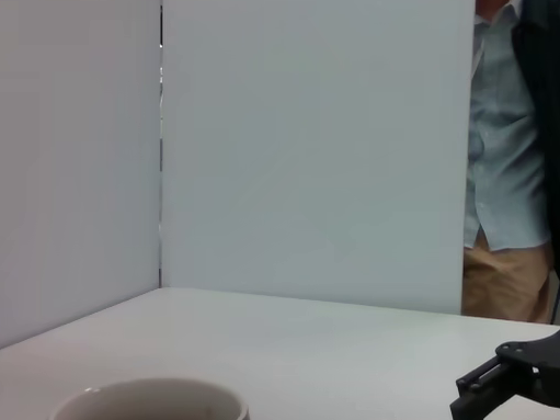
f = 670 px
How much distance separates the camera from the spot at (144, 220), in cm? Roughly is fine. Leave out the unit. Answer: 85
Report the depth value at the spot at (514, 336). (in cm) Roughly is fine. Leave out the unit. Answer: 69
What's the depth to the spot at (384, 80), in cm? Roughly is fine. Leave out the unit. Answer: 77
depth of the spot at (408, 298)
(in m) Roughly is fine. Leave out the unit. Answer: 0.79
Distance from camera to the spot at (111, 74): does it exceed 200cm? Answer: nope
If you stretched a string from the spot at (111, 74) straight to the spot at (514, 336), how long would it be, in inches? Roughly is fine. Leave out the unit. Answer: 21
